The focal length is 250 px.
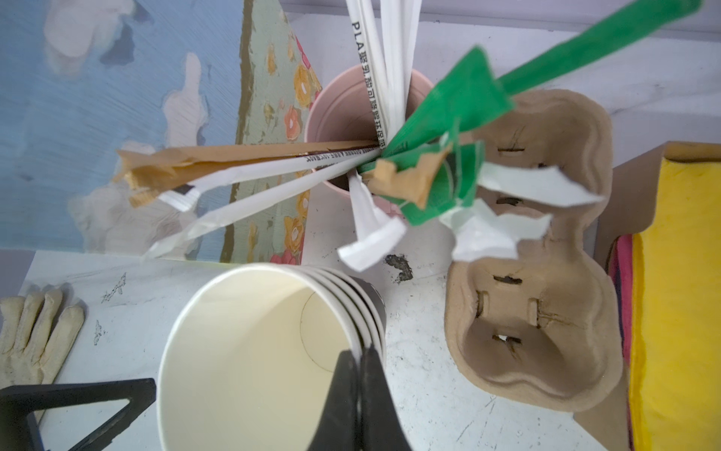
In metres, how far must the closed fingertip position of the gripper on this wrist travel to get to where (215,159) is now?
0.092

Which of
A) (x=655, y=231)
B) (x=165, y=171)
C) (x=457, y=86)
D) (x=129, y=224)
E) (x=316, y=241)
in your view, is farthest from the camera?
(x=316, y=241)

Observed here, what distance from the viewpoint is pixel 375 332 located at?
122 millimetres

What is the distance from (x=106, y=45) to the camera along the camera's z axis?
0.098 meters

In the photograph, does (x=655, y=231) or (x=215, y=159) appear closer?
(x=215, y=159)

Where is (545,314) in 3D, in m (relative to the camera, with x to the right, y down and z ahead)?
(0.153, 0.072, 0.204)

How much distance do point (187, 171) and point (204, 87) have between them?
2.99 inches

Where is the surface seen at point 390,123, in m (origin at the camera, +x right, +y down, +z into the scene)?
(0.025, -0.064, 0.183)

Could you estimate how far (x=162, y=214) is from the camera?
12.7 centimetres

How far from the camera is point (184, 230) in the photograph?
0.087 meters

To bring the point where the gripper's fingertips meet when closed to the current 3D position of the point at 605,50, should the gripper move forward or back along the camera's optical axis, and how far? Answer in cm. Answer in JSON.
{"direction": "back", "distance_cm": 3.0}

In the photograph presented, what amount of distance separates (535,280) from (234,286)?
22.8cm

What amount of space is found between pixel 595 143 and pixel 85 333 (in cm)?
58.4

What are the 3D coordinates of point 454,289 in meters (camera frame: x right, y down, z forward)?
(0.074, 0.050, 0.191)

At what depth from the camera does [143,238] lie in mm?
120

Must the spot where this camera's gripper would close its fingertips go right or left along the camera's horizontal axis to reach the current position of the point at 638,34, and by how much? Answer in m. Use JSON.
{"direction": "right", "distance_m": 0.067}

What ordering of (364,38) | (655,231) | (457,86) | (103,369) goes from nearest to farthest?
(457,86) → (364,38) → (655,231) → (103,369)

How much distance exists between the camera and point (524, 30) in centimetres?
27.9

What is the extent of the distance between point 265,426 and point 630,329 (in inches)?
9.42

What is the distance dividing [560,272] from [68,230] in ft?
0.900

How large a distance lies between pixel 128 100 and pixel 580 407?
293 mm

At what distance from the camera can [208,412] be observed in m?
0.116

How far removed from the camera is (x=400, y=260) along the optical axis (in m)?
0.260

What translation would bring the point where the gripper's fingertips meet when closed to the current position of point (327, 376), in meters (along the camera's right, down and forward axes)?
(-0.020, 0.055, 0.087)

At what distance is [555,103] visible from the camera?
194 millimetres

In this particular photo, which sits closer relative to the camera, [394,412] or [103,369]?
[394,412]

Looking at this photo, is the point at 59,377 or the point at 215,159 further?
the point at 59,377
